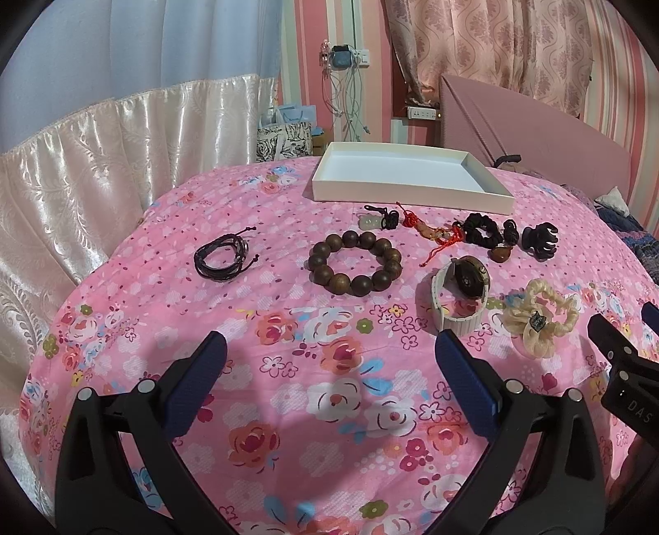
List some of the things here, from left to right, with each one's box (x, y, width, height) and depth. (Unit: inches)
1. black cord bracelet: [194, 227, 65, 54]; 10.8 in
2. patterned tote bag: [256, 109, 57, 53]; 31.2 in
3. brown wooden bead bracelet: [308, 230, 94, 67]; 9.0 in
4. white rectangular tray: [312, 142, 202, 73]; 18.3 in
5. jade pendant: [358, 214, 25, 17]; 12.6 in
6. red string bracelet: [396, 202, 68, 65]; 12.6 in
7. white power strip: [407, 106, 34, 15]; 40.5 in
8. white wristwatch: [431, 256, 59, 80]; 8.0 in
9. beige fabric scrunchie: [502, 279, 78, 79]; 7.0 in
10. black hair claw clip: [520, 222, 39, 39]; 9.6 in

